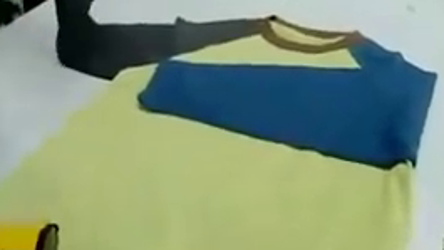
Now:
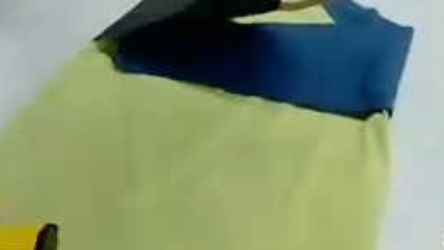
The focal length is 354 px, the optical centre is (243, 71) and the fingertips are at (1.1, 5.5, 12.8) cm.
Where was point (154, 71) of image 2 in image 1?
[180, 112]
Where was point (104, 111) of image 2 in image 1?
[130, 150]
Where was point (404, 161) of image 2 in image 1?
[425, 210]
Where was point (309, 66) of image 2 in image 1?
[334, 112]
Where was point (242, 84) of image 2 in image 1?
[267, 129]
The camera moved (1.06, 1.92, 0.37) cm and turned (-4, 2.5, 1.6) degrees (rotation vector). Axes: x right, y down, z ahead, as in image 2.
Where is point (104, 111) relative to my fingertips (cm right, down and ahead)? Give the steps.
Match in image 1: (130, 150)
Lens distortion: too large to triangulate
Estimated depth ≈ 31.9 cm
Right of the camera ≈ -13.3 cm
Down from the camera ≈ 3.8 cm
Offset = (right, down, depth) − fingertips = (-13.3, 3.8, 31.9) − (1.1, 5.5, 12.8) = (-14.4, -1.7, 19.1) cm
Between the fingers? no
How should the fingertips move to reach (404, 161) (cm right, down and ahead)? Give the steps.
Match in image 1: (425, 210)
Lens distortion: too large to triangulate
Estimated depth ≈ 24.8 cm
Right of the camera ≈ 12.4 cm
Down from the camera ≈ 7.0 cm
Offset = (right, down, depth) − fingertips = (12.4, 7.0, 24.8) − (1.1, 5.5, 12.8) = (11.3, 1.5, 12.0) cm
Between the fingers? no
